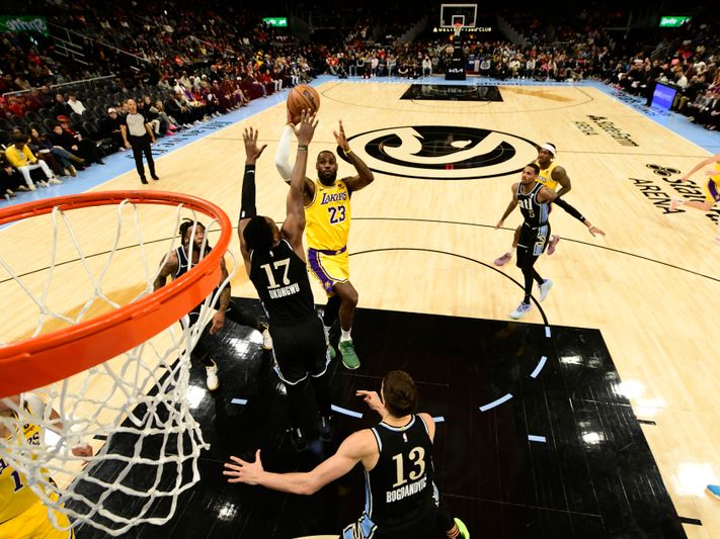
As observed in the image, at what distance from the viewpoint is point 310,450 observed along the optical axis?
336 centimetres

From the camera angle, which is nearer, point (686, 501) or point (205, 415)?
point (686, 501)

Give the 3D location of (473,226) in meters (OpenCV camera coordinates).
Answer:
(1.74, -0.67, 7.00)

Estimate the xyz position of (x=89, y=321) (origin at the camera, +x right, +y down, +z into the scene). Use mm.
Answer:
(-923, 176, 1546)

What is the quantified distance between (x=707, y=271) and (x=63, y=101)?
43.3 feet

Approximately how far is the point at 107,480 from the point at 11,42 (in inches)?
612

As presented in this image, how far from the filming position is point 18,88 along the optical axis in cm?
1132

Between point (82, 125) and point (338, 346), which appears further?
point (82, 125)

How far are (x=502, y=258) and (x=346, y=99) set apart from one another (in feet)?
42.5

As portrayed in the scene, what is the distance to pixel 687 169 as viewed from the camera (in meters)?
9.29

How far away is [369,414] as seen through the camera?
367 centimetres

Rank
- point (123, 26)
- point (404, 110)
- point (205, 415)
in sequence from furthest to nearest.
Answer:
point (123, 26) > point (404, 110) > point (205, 415)

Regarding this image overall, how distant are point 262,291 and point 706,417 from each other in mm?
3640

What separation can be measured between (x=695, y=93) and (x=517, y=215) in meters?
10.9

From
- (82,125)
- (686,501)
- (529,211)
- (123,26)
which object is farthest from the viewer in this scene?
(123,26)

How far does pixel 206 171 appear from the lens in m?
9.52

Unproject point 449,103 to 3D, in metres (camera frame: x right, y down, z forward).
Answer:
(3.10, -5.78, 15.90)

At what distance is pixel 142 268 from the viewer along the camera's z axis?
5.87 m

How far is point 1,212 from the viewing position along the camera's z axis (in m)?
2.40

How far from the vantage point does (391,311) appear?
4926 millimetres

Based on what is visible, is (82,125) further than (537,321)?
Yes

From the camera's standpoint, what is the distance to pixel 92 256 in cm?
619

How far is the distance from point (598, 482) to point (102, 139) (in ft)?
38.5
